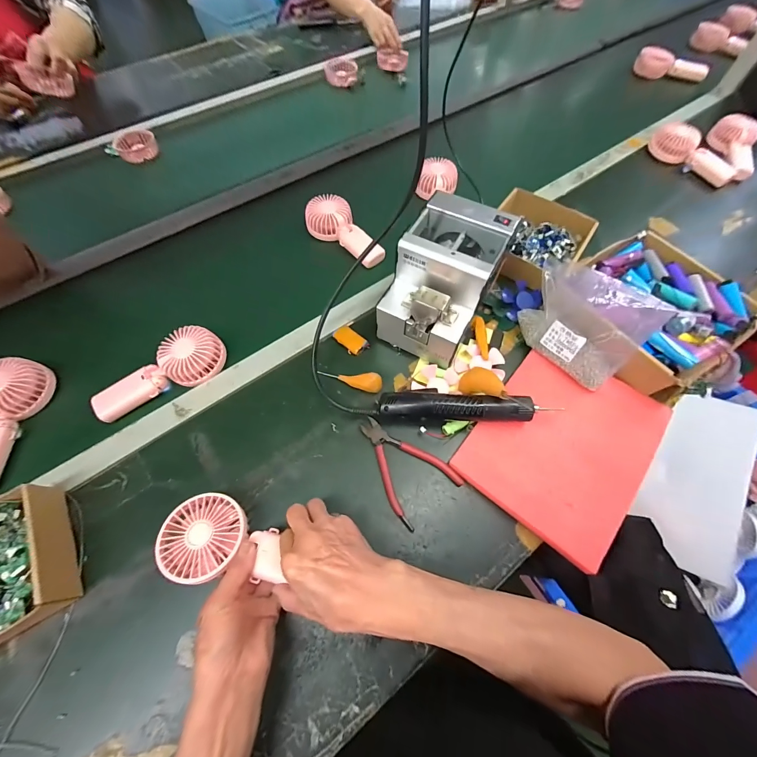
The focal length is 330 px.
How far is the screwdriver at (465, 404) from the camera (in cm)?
44.1
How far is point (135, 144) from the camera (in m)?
0.76
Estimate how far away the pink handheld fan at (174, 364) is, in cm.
47.5
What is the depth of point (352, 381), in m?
0.47
